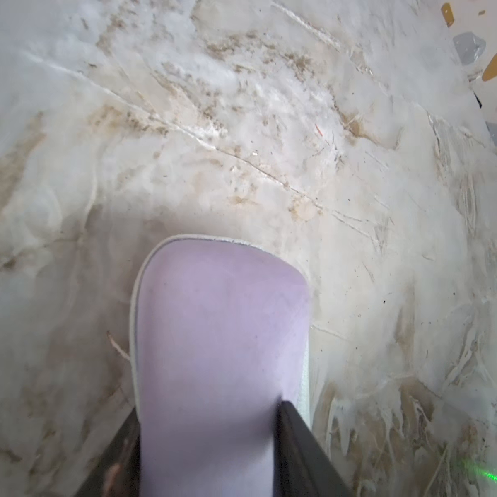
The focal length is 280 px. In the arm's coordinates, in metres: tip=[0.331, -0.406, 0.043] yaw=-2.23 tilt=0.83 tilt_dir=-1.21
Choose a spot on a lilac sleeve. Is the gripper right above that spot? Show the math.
Lilac sleeve: at (221, 328)
Going straight down, the gripper lands at: (217, 416)
Error right in the picture ≈ -0.009 m
Error up in the picture ≈ 0.027 m
Picture right, in the arm's axes = (cos(yaw), sin(yaw)) = (cos(-2.23), sin(-2.23)) = (-0.612, -0.790)
Picture up, in the arm's axes = (-sin(yaw), cos(yaw)) = (0.790, -0.612)
Move = error right × picture right + error up × picture up = -0.009 × (-0.612, -0.790) + 0.027 × (0.790, -0.612) = (0.027, -0.009) m
Goal = tip + move = (0.331, -0.406) + (0.027, -0.009) = (0.358, -0.415) m
Length of the move = √(0.027² + (-0.009)²) = 0.028 m
Lined up (within 0.02 m)? 0.028 ≥ 0.02, so no
